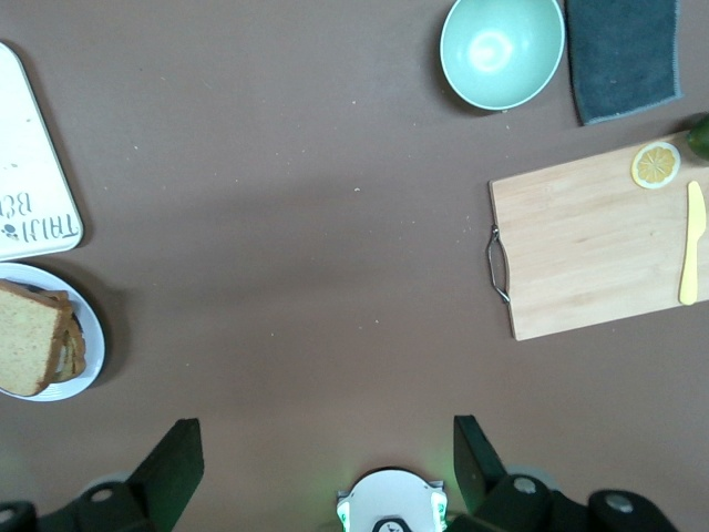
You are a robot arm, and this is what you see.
### How far is pixel (334, 136) from me, looking through this camera, in inches? Just the number.
21.4

### What's the 3D distance pixel (579, 305) to pixel (316, 113), in inches? Just the number.
17.7

### Pixel (104, 129) to pixel (334, 136), how far, in inches? Just the number.
11.6

### Compute the depth of pixel (130, 184) in camera coordinates. [inches] Just the number.
22.4

### Let me know the depth of pixel (316, 113). [inches] Just the number.
21.1

